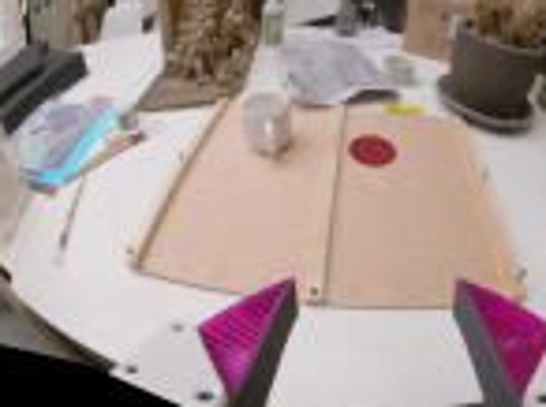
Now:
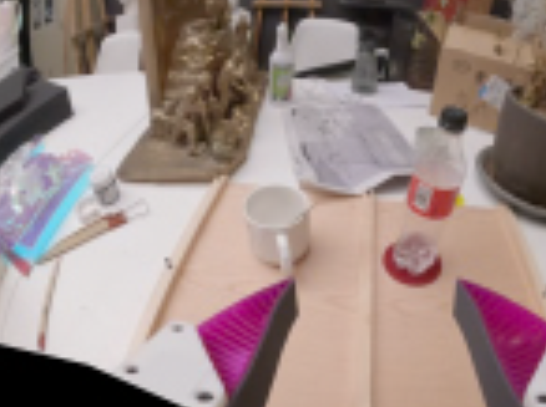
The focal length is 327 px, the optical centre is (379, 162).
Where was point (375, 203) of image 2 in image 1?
[346, 111]
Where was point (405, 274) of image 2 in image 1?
[366, 158]
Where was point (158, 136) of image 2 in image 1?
[171, 75]
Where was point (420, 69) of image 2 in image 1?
[398, 15]
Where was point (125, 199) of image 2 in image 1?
[143, 124]
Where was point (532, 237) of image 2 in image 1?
[481, 140]
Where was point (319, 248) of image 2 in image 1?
[298, 141]
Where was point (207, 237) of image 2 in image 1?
[212, 139]
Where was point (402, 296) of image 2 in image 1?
[361, 173]
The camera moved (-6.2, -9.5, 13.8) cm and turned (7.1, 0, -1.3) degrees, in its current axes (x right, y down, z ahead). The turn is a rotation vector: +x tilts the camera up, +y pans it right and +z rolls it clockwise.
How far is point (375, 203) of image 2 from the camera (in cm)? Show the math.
Match in image 1: (346, 111)
Lens distortion: small
Corrected for the turn = (346, 111) rotated by (-7.1, 0, 1.3) degrees = (347, 151)
Disparity in y = 151 - 203 = -52 px
Pixels from centre = 151 - 162 = -11 px
Depth = (focal length * move down - pixels from centre * move ahead) / disparity = (327 * (-9.5) - (-11) * 13.8) / (-52) = (-3106.5 - (-151.8)) / (-52) = -2954.7 / (-52) = 56.8 cm
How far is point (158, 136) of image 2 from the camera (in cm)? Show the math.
Match in image 1: (171, 75)
Lens distortion: too large to triangulate
Depth by eye: about 58.8 cm
